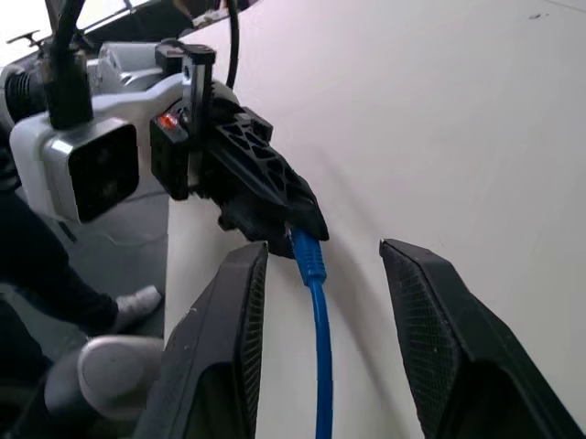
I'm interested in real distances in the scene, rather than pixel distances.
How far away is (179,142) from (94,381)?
26.4cm

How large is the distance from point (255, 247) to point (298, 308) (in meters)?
0.100

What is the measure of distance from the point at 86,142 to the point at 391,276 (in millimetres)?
126

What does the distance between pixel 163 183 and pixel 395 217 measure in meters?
0.130

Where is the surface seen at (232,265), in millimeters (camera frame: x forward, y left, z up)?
(83, 13, -11)

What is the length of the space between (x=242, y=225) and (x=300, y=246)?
1.52 inches

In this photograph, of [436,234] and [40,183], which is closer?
[40,183]

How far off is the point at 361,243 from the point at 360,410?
0.289 ft

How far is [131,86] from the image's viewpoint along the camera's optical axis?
0.604ft

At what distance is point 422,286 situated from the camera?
71mm

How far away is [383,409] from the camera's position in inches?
5.84

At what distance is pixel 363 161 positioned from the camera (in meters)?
0.252

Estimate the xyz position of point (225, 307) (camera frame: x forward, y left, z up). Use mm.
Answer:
(69, 12, -17)

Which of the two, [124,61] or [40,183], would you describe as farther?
[124,61]

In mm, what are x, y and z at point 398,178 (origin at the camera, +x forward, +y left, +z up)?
(231, -70, 26)

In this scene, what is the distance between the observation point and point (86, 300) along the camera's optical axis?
3.325 feet

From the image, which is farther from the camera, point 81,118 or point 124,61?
point 124,61

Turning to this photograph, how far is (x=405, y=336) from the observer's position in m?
0.082

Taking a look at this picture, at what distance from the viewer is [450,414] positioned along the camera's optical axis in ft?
0.208

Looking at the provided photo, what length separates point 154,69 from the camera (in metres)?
0.192

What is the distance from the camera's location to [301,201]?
14.7cm
